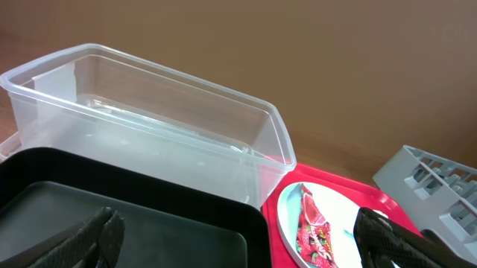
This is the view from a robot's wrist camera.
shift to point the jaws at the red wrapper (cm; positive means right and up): [9.7, -18.9]
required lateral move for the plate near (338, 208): right
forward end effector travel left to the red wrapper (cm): 14.7
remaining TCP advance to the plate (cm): 23.4
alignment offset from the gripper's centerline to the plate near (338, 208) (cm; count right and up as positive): [16.5, -21.3]
